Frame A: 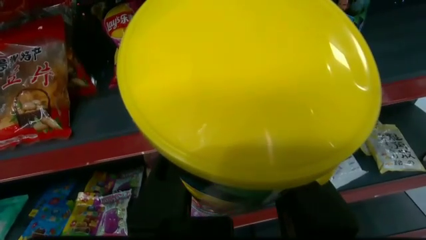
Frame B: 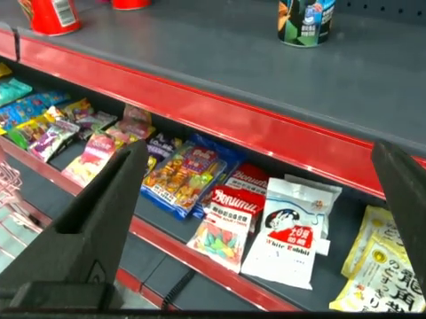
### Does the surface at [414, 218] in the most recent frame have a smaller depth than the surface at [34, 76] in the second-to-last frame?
Yes

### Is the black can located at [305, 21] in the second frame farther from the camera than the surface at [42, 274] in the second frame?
Yes

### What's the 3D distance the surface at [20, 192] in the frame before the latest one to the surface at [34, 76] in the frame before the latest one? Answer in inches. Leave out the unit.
25.2

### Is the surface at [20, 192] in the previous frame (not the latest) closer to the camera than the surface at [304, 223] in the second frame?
No

